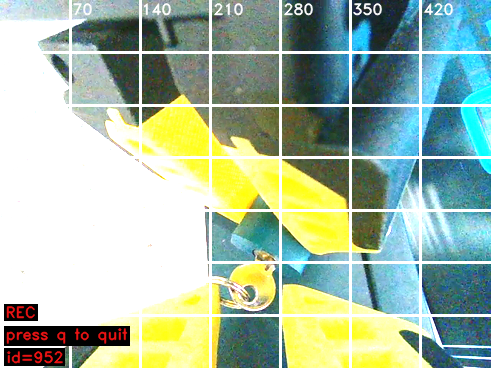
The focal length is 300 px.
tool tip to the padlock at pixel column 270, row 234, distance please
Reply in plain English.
2.1 centimetres away.
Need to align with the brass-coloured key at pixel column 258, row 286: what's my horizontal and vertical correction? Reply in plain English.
Translate 0.2 centimetres to the right and 0.5 centimetres up.
